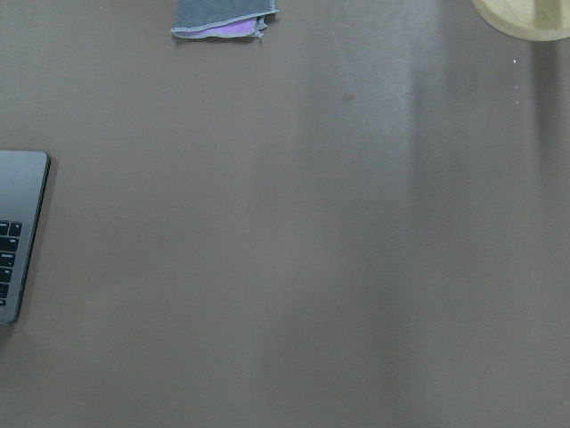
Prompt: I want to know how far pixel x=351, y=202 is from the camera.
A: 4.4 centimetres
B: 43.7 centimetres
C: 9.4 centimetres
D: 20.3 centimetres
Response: B

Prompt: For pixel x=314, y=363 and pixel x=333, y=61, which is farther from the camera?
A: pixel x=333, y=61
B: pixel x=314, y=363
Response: A

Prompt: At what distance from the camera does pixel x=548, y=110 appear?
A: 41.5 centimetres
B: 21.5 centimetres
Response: A

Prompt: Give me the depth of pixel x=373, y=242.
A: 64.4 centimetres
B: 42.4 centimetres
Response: B

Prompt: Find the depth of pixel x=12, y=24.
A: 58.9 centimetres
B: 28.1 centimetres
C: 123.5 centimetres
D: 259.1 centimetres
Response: A

